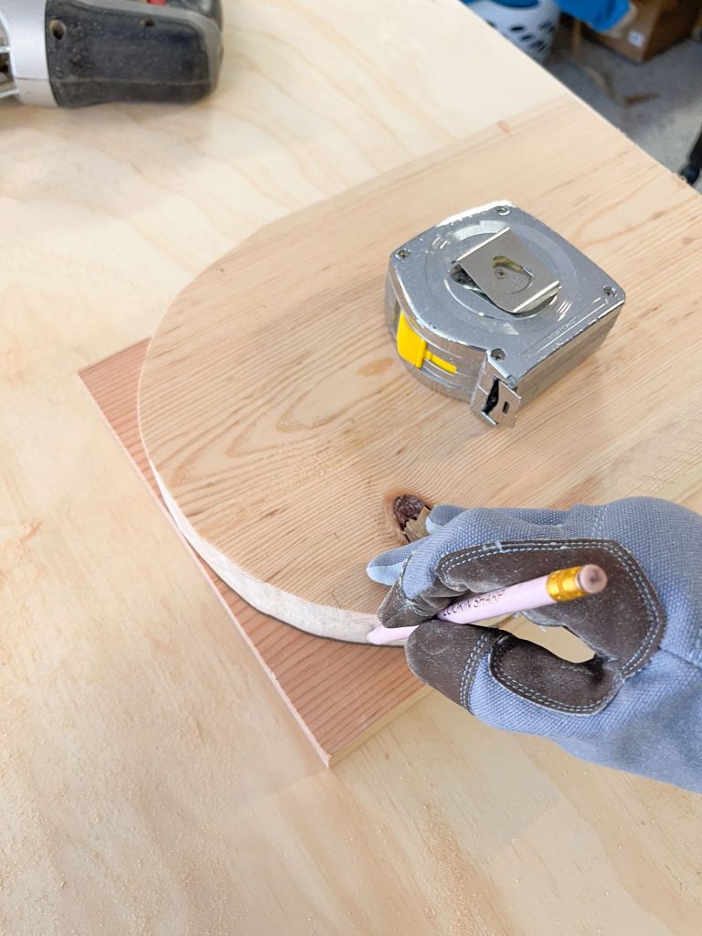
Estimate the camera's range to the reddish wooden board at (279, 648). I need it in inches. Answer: approximately 17.0 in
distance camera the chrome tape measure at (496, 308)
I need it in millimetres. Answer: approximately 415 mm
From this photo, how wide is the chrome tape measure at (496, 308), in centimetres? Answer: approximately 8.7 cm
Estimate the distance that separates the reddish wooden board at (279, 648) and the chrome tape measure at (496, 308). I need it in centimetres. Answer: approximately 15.9 cm
